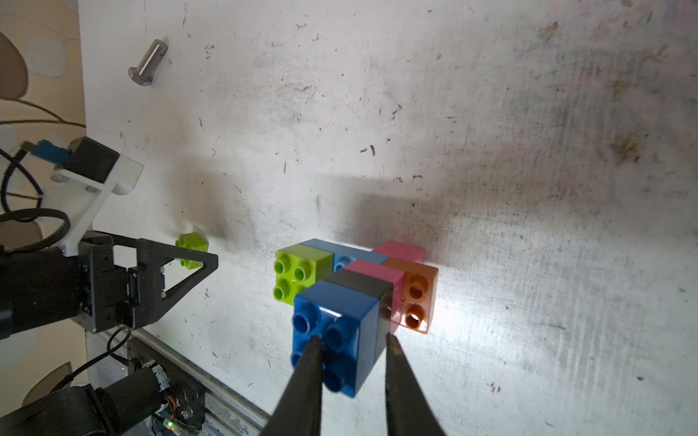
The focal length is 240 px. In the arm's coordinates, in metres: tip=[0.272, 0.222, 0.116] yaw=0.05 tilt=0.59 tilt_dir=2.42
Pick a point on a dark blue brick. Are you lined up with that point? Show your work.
Dark blue brick: pixel (340, 310)
Where the gripper would land: (356, 352)
Offset right in the image ~ -0.006 m
Offset up in the image ~ 0.015 m
Image right, in the arm's axes = (cos(yaw), sin(yaw)) = (cos(0.05), sin(0.05)) = (0.999, 0.050)
Image up, in the arm's axes = (-sin(yaw), cos(yaw)) = (-0.050, 0.999)
Move = offset right * image right + offset up * image up = -0.006 * (0.999, 0.050) + 0.015 * (-0.050, 0.999) = (-0.007, 0.015) m
New position = tip + move = (0.272, 0.222) + (-0.007, 0.015) = (0.265, 0.237) m
Distance to move = sqrt((-0.007)**2 + 0.015**2) = 0.017 m
Lined up (within 0.02 m)? 0.017 < 0.02, so yes
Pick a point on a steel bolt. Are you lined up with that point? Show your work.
Steel bolt: pixel (148, 62)
Where the gripper would land: (356, 352)
Offset right in the image ~ -0.358 m
Offset up in the image ~ 0.222 m
Image right, in the arm's axes = (cos(yaw), sin(yaw)) = (cos(0.05), sin(0.05)) = (0.999, 0.050)
Image up, in the arm's axes = (-sin(yaw), cos(yaw)) = (-0.050, 0.999)
Move = offset right * image right + offset up * image up = -0.358 * (0.999, 0.050) + 0.222 * (-0.050, 0.999) = (-0.369, 0.204) m
New position = tip + move = (0.272, 0.222) + (-0.369, 0.204) = (-0.097, 0.426) m
Distance to move = sqrt((-0.369)**2 + 0.204**2) = 0.422 m
Lined up (within 0.02 m)? 0.422 >= 0.02, so no
